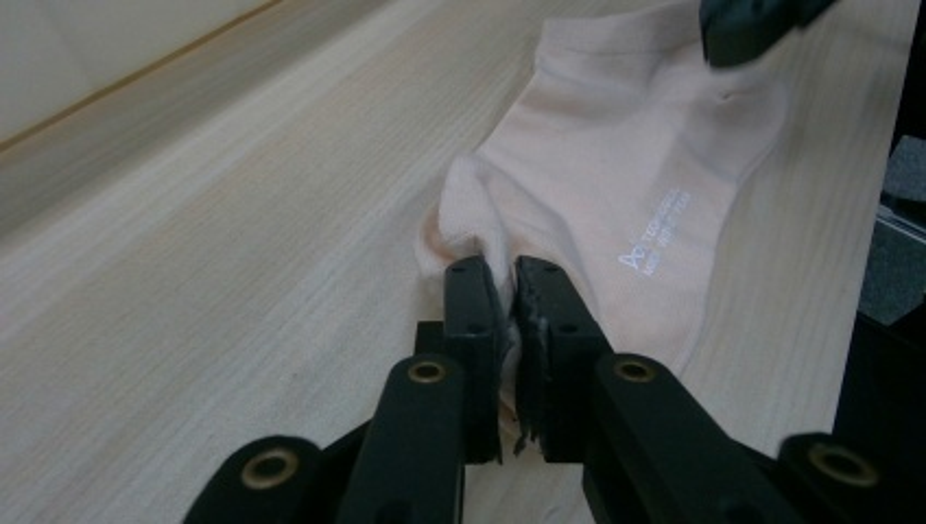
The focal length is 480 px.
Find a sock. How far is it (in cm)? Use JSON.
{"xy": [597, 184], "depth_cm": 15.5}
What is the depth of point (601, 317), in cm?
13.1
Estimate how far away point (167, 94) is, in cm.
16.0
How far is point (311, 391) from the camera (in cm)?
12.0
